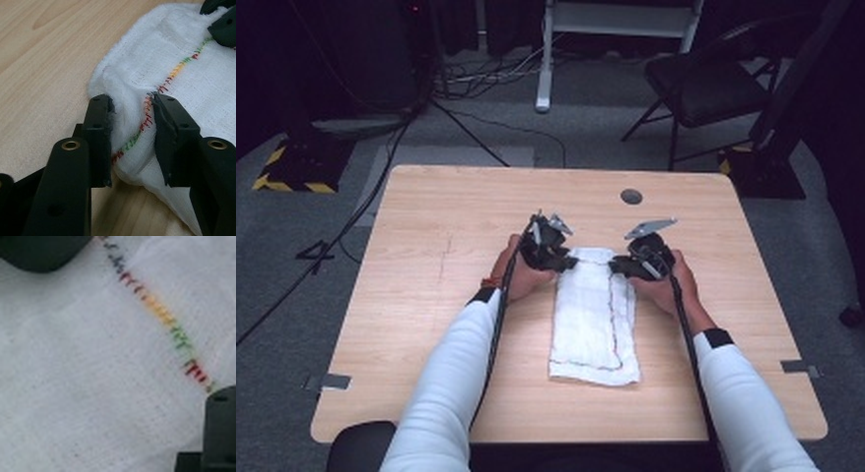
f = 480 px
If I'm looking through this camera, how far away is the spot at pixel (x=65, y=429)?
The camera sees the spot at pixel (x=65, y=429) at a depth of 9.7 cm.
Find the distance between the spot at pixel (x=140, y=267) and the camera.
From the lens, the spot at pixel (x=140, y=267) is about 11.9 cm away.
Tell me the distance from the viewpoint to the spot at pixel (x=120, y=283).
Seen from the camera, the spot at pixel (x=120, y=283) lies at a depth of 11.7 cm.
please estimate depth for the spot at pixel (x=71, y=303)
The spot at pixel (x=71, y=303) sits 11.7 cm from the camera.
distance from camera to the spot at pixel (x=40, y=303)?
The spot at pixel (x=40, y=303) has a depth from the camera of 11.8 cm.
